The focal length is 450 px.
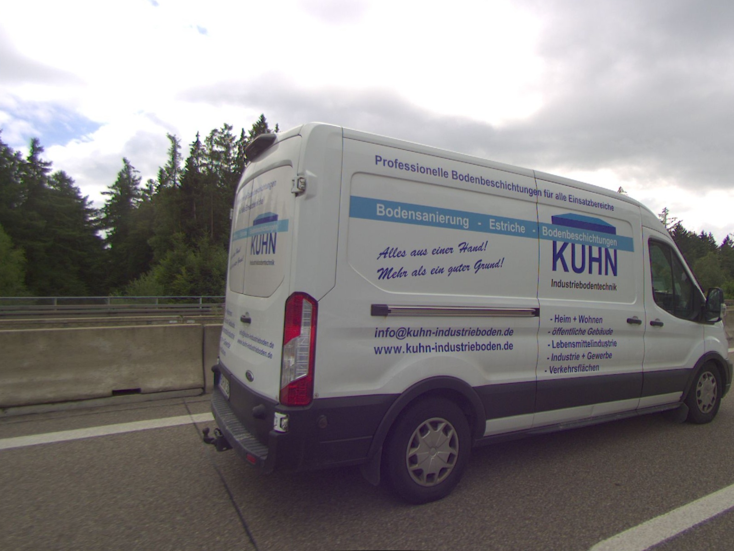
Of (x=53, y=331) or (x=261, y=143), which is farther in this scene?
(x=261, y=143)

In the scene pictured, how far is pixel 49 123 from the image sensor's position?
2089 millimetres

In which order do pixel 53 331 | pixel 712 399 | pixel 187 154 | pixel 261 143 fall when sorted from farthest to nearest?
pixel 712 399
pixel 261 143
pixel 187 154
pixel 53 331

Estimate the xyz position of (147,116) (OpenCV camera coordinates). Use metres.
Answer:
(-1.09, -0.75, 2.29)

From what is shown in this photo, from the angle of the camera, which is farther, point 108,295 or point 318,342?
point 318,342

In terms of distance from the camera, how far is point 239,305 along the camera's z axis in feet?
8.04

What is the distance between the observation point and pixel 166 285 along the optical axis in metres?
2.28

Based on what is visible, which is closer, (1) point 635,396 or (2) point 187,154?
(2) point 187,154

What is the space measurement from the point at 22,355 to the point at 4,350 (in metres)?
0.06

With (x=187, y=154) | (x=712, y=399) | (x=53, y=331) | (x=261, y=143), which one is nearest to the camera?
(x=53, y=331)

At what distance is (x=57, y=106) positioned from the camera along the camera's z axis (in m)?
2.10

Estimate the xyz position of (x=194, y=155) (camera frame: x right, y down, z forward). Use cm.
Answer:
(-88, -59, 236)

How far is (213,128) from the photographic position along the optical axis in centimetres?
243

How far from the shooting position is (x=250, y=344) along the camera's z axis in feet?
8.08

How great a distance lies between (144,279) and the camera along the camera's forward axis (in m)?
2.23

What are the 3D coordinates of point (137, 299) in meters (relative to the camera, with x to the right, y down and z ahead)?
(-1.10, 0.11, 2.22)

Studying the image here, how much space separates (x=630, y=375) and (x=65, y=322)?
758 cm

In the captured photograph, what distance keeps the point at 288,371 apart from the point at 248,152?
1.19 m

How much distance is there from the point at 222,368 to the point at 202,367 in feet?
0.32

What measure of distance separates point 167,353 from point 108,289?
1.30 ft

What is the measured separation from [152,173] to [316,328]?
1.14m

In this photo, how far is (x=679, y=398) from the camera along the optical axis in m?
5.74

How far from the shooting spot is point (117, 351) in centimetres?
216
